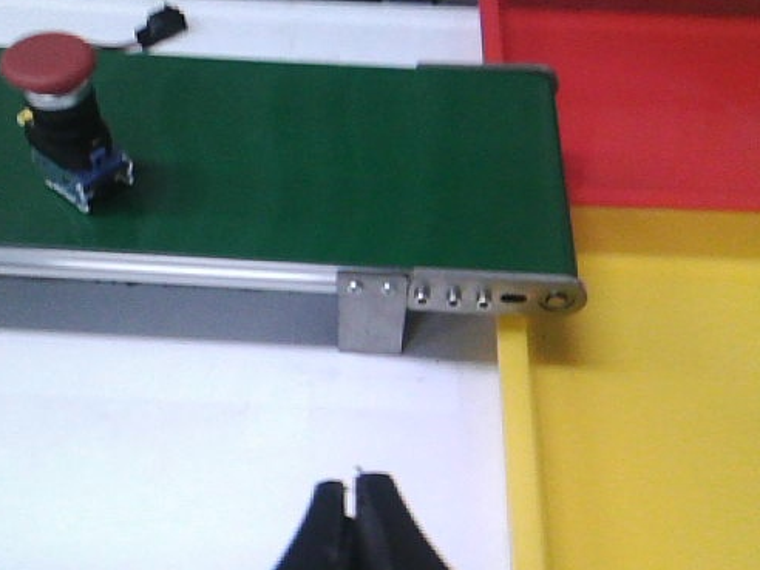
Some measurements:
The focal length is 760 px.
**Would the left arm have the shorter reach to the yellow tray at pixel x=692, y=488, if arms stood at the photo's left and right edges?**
no

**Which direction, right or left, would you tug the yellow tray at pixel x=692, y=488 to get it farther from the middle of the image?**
right

